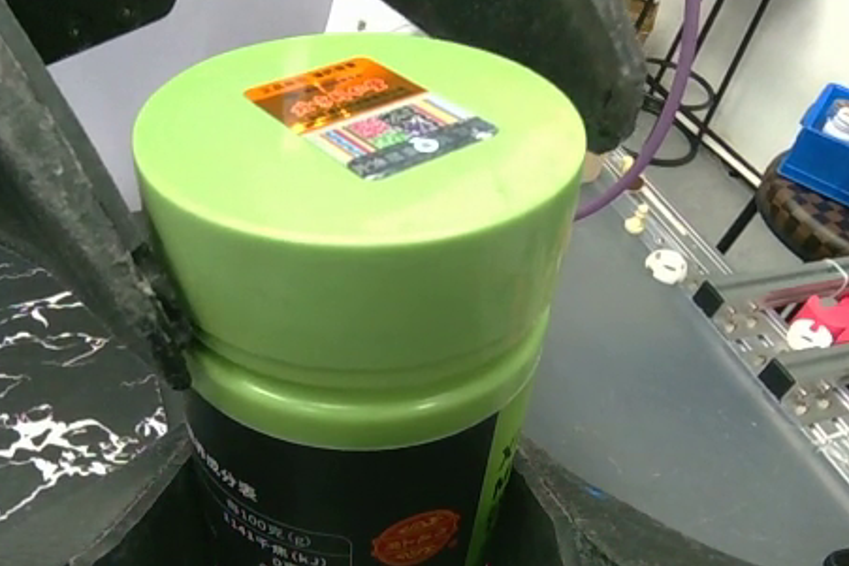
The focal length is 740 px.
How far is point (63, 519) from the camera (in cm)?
8.7
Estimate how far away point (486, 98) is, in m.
0.082
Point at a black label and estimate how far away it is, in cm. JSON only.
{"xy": [343, 548], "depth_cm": 9.4}
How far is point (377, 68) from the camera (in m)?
0.087
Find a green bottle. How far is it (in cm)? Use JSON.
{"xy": [360, 196], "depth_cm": 6.7}
